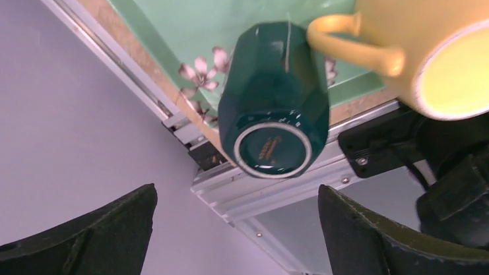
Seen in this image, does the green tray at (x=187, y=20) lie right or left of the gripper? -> left
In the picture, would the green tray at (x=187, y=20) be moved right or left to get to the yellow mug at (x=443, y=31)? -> right
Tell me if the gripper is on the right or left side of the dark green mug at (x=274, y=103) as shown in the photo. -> left
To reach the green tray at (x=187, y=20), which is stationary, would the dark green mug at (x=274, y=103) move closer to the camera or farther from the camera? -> farther
